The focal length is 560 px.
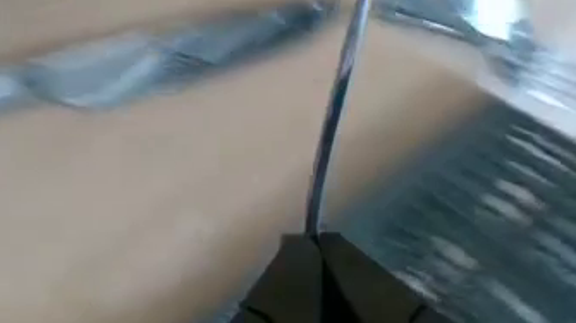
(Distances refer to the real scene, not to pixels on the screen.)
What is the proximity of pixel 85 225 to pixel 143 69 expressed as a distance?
0.062 meters

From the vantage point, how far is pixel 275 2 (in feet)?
0.623

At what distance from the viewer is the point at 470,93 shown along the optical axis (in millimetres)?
307

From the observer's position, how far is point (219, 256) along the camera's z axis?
254 millimetres

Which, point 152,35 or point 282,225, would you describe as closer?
point 152,35

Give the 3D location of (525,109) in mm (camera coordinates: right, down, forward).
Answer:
(150, -33, 363)

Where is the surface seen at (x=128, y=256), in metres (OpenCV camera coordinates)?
(-0.063, 0.038, 0.217)

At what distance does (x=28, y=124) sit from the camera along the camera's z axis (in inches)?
6.26

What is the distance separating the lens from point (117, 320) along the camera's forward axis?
0.236m

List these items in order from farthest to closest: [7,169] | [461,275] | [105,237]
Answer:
1. [461,275]
2. [105,237]
3. [7,169]

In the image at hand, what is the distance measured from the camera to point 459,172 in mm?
288

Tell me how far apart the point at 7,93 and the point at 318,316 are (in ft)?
0.386

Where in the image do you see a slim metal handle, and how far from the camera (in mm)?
(353, 48), 218 mm

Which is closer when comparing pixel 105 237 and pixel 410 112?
pixel 105 237

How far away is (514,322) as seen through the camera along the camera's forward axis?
0.235 metres

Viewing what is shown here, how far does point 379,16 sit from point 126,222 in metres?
0.127

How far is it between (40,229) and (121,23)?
0.076 m

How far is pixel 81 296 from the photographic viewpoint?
214 millimetres
